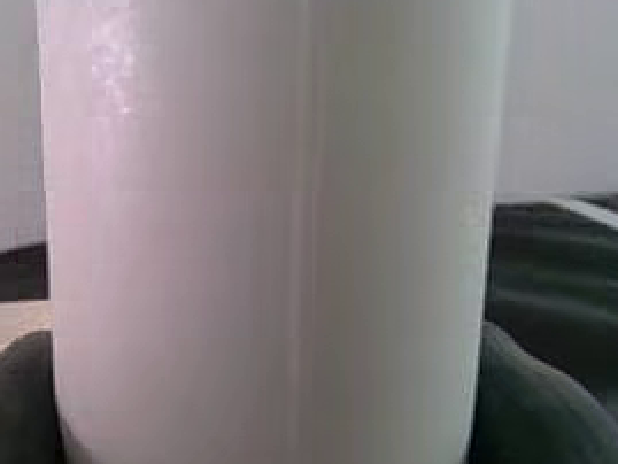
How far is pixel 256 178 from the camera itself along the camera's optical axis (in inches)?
2.42

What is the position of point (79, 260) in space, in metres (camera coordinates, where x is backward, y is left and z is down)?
(-0.068, 0.017, 0.002)

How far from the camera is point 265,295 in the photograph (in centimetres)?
6.2

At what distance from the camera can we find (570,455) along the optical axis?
0.07 metres

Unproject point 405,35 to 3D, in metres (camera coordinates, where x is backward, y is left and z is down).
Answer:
(-0.063, -0.006, -0.013)

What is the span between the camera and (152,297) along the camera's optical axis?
64 millimetres

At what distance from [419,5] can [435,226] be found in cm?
1.5

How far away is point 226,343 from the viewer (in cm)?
6.3

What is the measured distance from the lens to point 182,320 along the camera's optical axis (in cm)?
6.3

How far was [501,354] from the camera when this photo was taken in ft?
0.26

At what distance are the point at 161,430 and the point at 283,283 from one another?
14 millimetres

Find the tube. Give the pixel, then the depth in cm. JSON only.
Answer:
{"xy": [272, 210], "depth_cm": 6.2}

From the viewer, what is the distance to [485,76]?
0.07m
